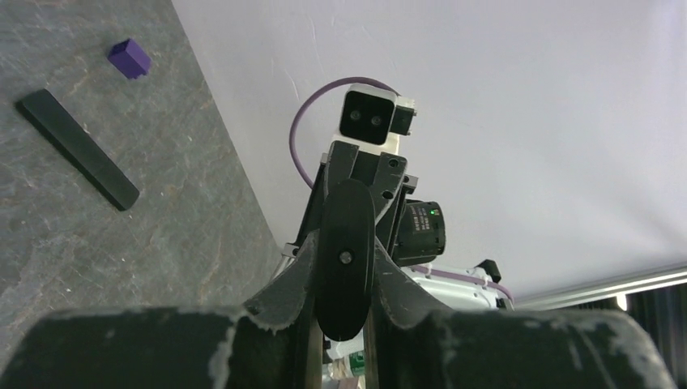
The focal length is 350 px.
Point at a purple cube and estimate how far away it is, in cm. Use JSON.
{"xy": [129, 58], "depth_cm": 48.0}
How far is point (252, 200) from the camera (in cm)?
77.4
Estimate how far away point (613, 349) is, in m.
0.032
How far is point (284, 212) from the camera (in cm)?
84.3
